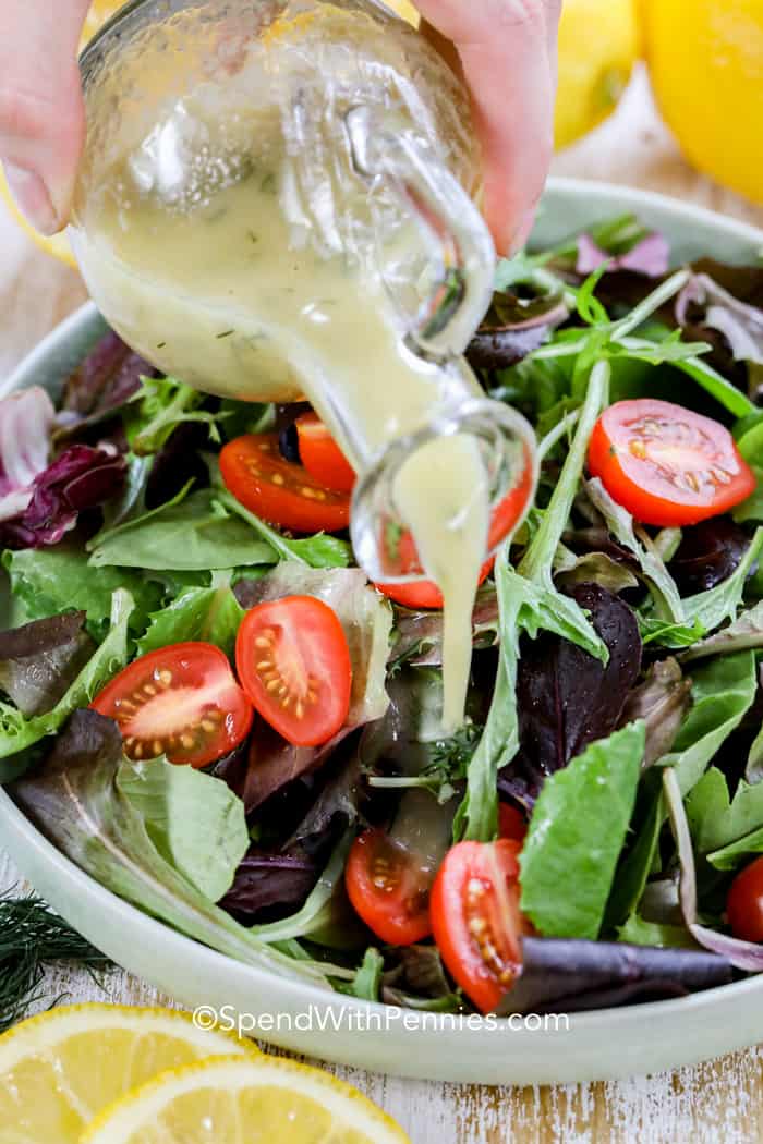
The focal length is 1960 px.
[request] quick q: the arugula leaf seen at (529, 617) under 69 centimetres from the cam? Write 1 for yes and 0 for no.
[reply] 1
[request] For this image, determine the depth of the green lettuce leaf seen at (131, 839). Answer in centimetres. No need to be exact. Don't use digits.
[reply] Thirty-five centimetres
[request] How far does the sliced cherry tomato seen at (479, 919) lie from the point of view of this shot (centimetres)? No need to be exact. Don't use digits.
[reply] Thirty-three centimetres
